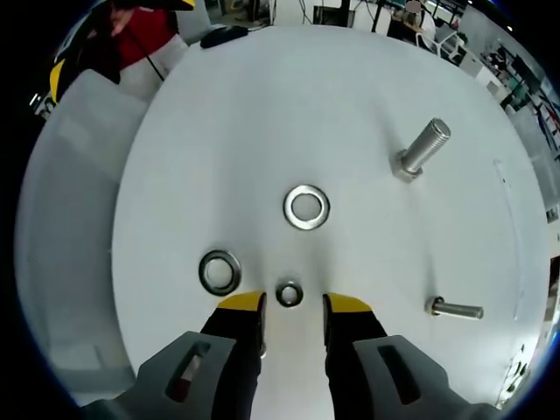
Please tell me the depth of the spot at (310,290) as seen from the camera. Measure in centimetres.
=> 11.9
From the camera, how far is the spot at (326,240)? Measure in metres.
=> 0.129
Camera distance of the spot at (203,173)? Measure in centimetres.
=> 14.8
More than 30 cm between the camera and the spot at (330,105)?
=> no
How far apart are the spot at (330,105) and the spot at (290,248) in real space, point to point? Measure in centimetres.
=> 14.9
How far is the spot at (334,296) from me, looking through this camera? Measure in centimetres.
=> 9.5
